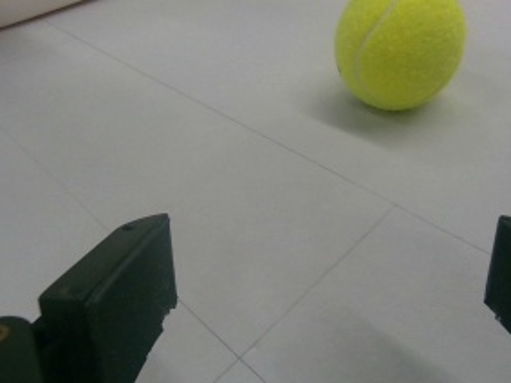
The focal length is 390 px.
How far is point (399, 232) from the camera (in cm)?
16.4
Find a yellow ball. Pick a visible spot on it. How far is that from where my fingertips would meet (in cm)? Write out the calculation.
Where the fingertips would meet: at (324, 239), depth: about 11.2 cm
Yellow ball: at (399, 40), depth: about 18.1 cm
Ahead = object depth - fingertip depth = 18.1 - 11.2 = 6.9 cm
Right of the fingertips: about 4.0 cm
Down from the fingertips: about -8.8 cm
Distance = sqrt(ahead^2 + right^2 + down^2) = sqrt(6.9^2 + 4.0^2 + (-8.8)^2) = 11.9 cm
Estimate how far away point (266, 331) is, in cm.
13.6
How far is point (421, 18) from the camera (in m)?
0.178
